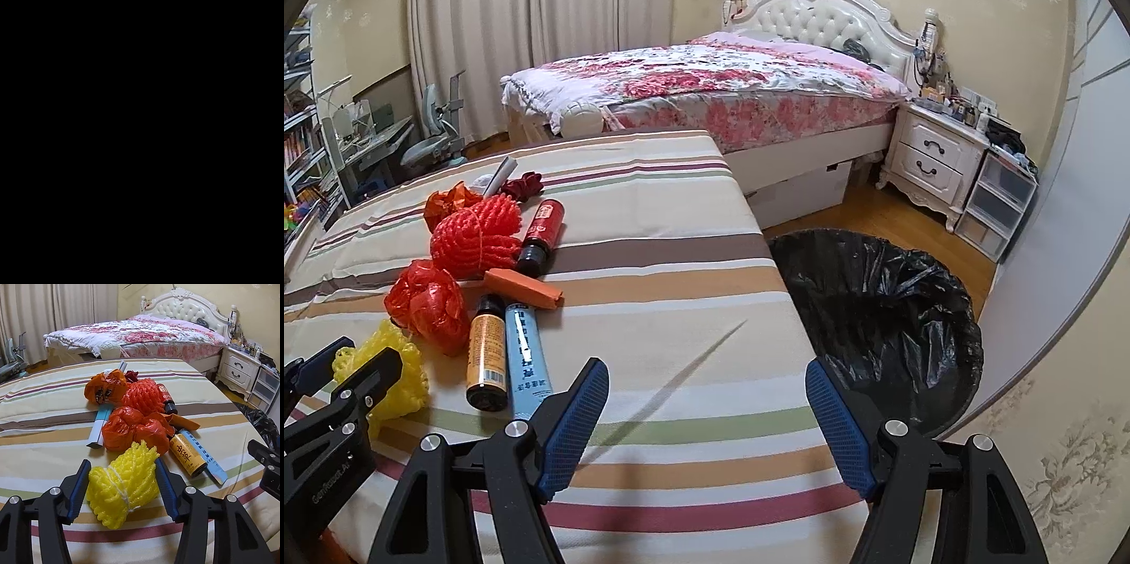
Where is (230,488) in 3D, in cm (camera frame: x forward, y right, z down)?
(14.0, 11.2, 7.5)

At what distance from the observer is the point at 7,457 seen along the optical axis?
0.472 feet

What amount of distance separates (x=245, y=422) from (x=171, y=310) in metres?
2.614

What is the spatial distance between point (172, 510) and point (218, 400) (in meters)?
0.268

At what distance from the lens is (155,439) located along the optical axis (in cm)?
14.7

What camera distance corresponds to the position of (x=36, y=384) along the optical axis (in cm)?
30.6

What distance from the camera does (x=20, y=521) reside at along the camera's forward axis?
4.1 centimetres

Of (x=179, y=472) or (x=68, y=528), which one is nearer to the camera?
(x=68, y=528)

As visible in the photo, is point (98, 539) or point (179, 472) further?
point (179, 472)

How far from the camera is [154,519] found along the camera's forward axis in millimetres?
118

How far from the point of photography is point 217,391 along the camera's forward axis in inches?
11.84

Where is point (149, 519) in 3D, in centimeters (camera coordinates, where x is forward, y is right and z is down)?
(11.8, 1.2, 9.0)

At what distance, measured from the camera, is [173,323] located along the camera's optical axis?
66.15 inches

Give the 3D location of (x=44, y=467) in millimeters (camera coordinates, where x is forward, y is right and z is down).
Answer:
(146, -115, 54)

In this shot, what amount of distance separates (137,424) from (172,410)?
8.1 centimetres

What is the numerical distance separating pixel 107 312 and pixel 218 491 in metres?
3.443

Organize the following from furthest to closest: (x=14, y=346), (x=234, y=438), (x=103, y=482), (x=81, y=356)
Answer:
1. (x=14, y=346)
2. (x=81, y=356)
3. (x=234, y=438)
4. (x=103, y=482)

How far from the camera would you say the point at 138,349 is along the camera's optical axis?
2.293 ft

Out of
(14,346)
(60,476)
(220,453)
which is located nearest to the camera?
(60,476)

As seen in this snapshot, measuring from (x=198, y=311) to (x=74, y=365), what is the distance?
229.6 centimetres

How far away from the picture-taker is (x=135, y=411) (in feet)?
0.535

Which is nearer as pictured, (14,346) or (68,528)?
(68,528)

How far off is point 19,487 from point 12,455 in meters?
0.059
